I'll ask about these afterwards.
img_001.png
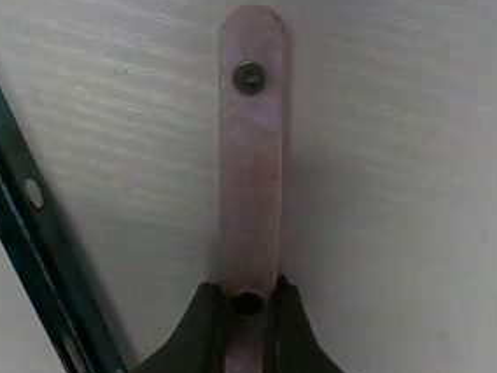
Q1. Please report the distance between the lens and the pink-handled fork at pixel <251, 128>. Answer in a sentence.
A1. It's roughly 0.127 m from the lens.

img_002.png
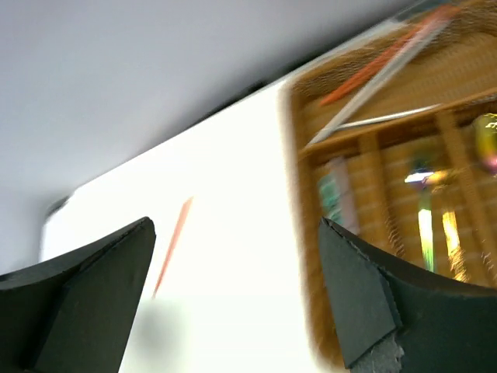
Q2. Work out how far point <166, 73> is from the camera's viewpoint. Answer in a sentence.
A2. I'd estimate 0.528 m.

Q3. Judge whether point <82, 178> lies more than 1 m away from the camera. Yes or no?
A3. No.

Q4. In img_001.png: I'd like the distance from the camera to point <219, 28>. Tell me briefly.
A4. Close to 0.126 m.

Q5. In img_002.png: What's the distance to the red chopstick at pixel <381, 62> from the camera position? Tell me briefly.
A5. 0.440 m, roughly.

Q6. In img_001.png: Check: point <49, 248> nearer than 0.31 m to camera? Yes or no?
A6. Yes.

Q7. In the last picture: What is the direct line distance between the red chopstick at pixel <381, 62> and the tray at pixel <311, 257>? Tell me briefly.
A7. Straight line: 0.300 m.

